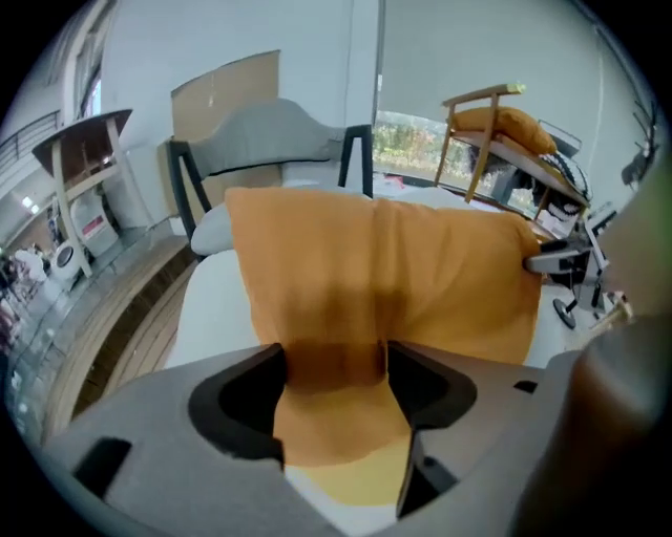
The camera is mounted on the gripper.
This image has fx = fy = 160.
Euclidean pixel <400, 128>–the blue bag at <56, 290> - can't see any blue bag
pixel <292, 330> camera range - 0.08 meters
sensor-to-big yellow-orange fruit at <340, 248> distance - no big yellow-orange fruit in this image
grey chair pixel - <274, 137>
